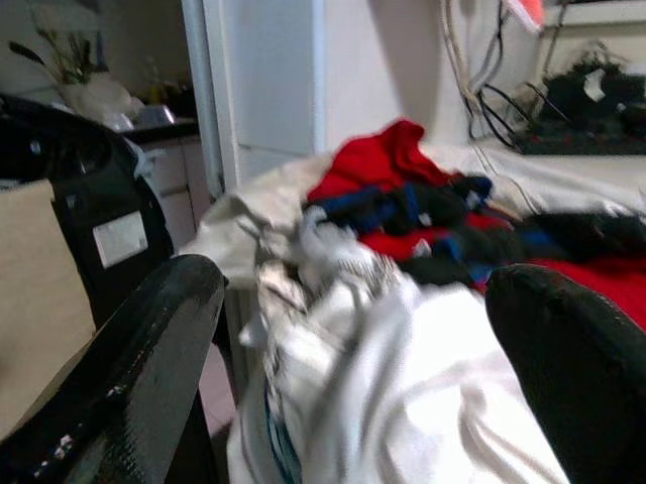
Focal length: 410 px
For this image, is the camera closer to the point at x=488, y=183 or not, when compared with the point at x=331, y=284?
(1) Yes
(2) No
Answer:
(2)
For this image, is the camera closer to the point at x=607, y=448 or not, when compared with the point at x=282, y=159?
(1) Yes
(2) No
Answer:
(1)
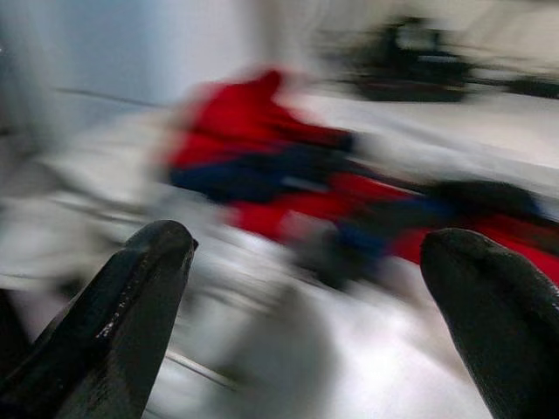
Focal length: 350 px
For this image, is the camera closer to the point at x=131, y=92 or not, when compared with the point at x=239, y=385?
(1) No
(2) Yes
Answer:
(1)
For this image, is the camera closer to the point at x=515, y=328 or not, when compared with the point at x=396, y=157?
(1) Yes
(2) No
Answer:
(1)
